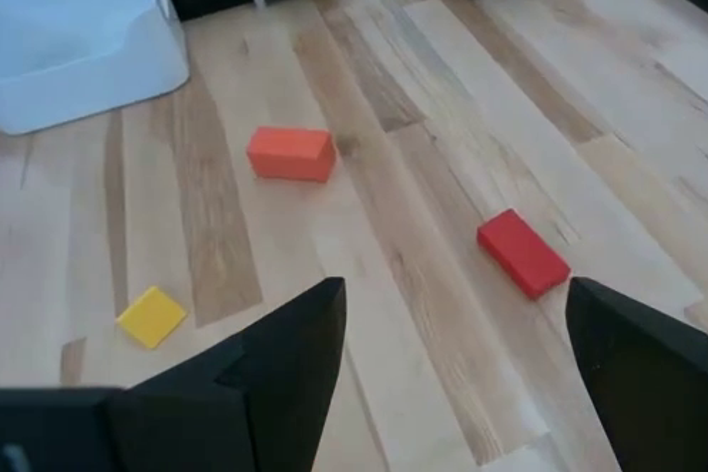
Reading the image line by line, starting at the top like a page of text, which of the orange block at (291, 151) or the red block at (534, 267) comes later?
the red block

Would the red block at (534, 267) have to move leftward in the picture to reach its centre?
yes

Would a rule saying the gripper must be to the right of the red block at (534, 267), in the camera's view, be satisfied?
no

